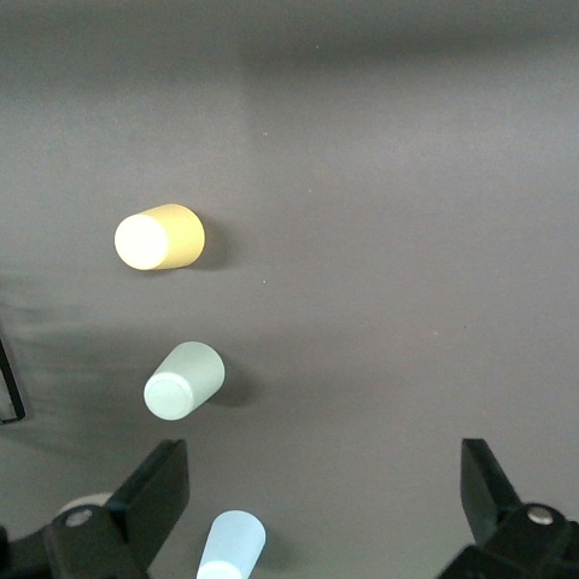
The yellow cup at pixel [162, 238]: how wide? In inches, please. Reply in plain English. For the yellow cup at pixel [162, 238], the width is 2.6in.
